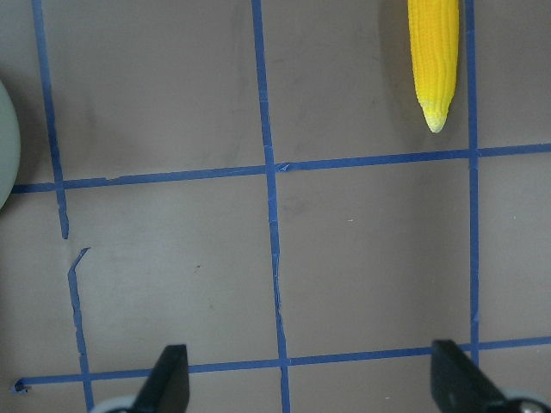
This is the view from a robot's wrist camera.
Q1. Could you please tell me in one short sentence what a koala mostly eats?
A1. A koala mostly eats eucalyptus leaves.

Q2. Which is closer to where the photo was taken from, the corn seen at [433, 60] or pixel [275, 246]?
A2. the corn seen at [433, 60]

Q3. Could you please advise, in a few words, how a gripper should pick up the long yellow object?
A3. Grip gently across its narrow width.

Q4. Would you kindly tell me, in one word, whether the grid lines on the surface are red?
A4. Blue

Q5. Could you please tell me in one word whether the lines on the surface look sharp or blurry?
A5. Sharp

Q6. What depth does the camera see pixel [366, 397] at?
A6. 0.505 m

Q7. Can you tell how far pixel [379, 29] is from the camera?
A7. 0.444 m

